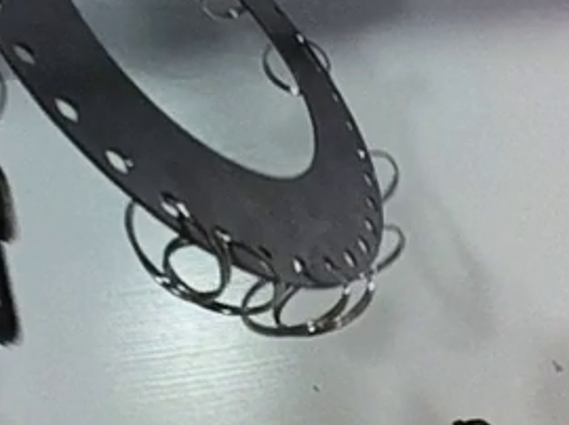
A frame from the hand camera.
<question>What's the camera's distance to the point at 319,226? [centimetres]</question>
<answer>It's about 15.2 centimetres away.</answer>
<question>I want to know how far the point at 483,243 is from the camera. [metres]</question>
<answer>Its depth is about 0.536 metres.</answer>
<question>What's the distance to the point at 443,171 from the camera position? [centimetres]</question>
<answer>Around 57.4 centimetres.</answer>
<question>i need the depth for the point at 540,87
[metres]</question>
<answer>The depth is 0.653 metres.</answer>
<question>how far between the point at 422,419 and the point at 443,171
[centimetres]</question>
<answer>Just about 21.2 centimetres.</answer>
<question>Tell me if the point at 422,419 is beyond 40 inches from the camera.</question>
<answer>No.</answer>
